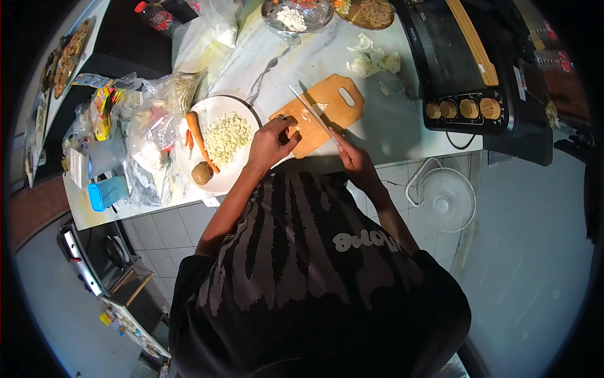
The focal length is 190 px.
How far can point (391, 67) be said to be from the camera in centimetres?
40.5

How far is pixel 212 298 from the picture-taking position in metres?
0.18

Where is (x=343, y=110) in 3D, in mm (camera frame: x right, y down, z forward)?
(96, -213, 448)

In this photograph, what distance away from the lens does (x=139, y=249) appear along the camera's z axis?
162.7cm

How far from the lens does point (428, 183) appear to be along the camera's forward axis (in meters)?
1.31

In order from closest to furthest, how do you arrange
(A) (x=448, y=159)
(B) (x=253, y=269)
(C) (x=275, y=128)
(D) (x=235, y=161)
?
(B) (x=253, y=269) < (C) (x=275, y=128) < (D) (x=235, y=161) < (A) (x=448, y=159)

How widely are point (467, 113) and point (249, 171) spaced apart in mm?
498

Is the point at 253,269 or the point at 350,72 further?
the point at 350,72

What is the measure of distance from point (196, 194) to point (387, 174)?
4.604 feet

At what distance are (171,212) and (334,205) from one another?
1872mm

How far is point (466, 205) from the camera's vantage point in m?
0.98

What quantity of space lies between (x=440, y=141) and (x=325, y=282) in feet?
1.91

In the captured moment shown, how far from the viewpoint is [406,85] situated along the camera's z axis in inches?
17.10

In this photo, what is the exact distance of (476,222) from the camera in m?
1.45

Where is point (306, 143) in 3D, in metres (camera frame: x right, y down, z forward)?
(0.004, -0.129, 0.473)

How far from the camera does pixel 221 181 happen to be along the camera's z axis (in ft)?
1.65

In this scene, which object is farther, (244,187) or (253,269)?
(244,187)

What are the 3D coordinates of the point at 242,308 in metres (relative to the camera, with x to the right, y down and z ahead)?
(-0.062, 0.114, 0.163)

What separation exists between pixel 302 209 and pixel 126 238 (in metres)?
2.60

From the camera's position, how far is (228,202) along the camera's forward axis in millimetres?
415

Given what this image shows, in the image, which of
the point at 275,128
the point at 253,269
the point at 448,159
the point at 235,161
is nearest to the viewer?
the point at 253,269

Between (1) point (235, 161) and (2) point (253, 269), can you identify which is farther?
(1) point (235, 161)

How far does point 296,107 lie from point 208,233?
35.8 centimetres
